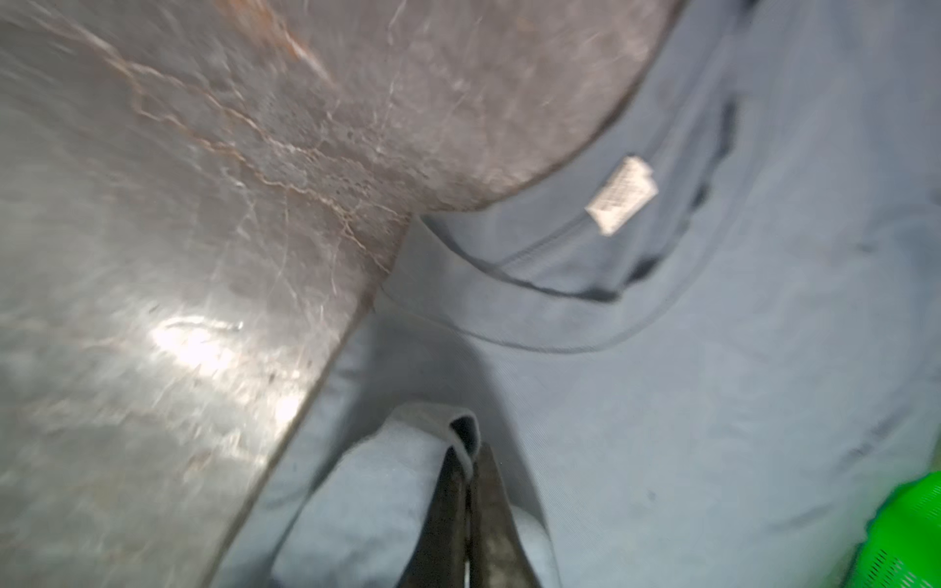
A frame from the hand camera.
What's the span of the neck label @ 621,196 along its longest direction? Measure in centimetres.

3.4

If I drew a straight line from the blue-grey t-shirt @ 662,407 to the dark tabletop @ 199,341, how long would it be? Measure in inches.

8.7

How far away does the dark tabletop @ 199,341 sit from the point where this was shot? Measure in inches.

4.0

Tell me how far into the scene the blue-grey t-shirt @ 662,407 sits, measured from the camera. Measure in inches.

7.5

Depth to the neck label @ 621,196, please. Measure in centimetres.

14.2

